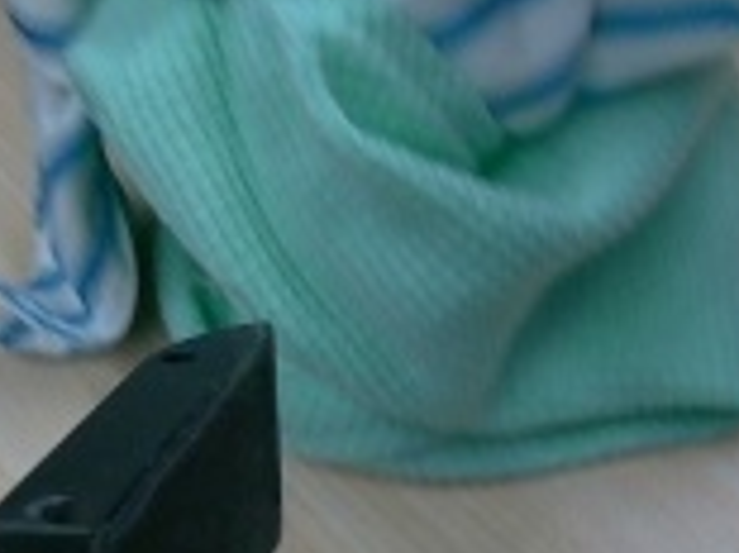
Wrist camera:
nearer of the spot at pixel (131, 321) and the spot at pixel (288, 402): the spot at pixel (288, 402)
nearer item, the spot at pixel (183, 169) vs the spot at pixel (88, 231): the spot at pixel (183, 169)
the spot at pixel (159, 59) z-depth: 150 millimeters
range to the spot at pixel (174, 178): 153 millimeters
depth reading for the spot at pixel (655, 240): 169 millimeters
the spot at pixel (88, 231) ↔ the spot at pixel (159, 59) distance: 45 millimeters
